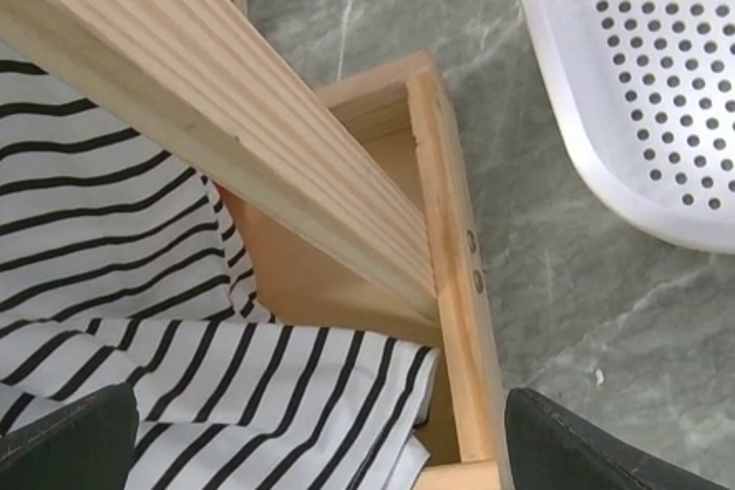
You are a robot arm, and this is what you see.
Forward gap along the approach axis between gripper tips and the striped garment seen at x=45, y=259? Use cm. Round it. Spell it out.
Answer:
Fourteen centimetres.
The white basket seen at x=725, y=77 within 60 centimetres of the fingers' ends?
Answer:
Yes.
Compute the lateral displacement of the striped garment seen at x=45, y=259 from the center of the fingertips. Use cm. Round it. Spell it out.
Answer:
Fourteen centimetres left.
